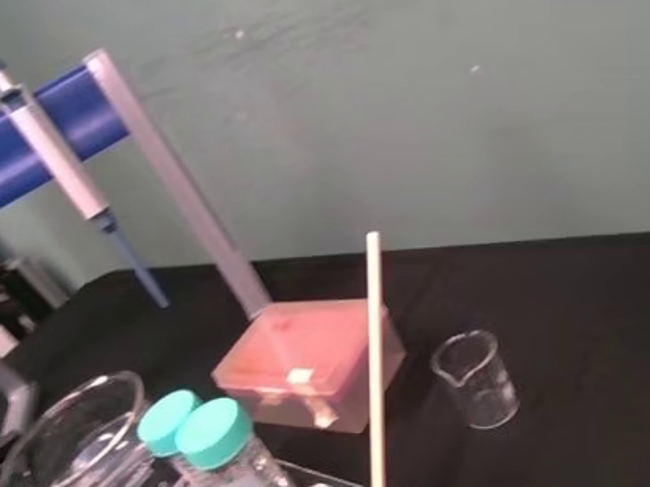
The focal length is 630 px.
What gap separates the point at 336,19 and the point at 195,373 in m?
0.480

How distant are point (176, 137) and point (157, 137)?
0.565 m

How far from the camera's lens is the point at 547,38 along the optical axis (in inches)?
26.99

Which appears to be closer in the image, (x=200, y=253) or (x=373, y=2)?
(x=373, y=2)

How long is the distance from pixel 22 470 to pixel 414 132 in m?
0.640

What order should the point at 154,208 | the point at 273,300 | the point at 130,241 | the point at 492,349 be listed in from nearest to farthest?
the point at 492,349 < the point at 273,300 < the point at 154,208 < the point at 130,241

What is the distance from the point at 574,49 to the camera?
678 mm

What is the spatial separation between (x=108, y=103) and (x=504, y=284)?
0.376 metres

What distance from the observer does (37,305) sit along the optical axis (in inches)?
67.85

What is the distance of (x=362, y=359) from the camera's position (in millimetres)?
425

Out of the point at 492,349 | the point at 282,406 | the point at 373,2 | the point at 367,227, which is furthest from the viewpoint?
the point at 367,227

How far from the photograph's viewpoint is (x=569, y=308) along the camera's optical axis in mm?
428

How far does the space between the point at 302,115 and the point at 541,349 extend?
0.623 metres

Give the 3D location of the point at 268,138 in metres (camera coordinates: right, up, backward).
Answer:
(-0.087, 0.164, -1.013)

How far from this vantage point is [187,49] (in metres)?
0.980

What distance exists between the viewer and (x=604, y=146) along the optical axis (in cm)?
72.7

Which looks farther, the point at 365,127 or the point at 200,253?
the point at 200,253

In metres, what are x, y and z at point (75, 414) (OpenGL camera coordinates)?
(-0.158, -0.109, -0.398)

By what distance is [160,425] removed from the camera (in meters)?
0.315

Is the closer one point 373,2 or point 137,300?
point 373,2

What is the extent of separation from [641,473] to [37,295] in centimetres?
171.2

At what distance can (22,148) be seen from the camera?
562 millimetres

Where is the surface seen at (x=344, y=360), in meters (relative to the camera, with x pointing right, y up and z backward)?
(0.013, -0.079, -0.413)
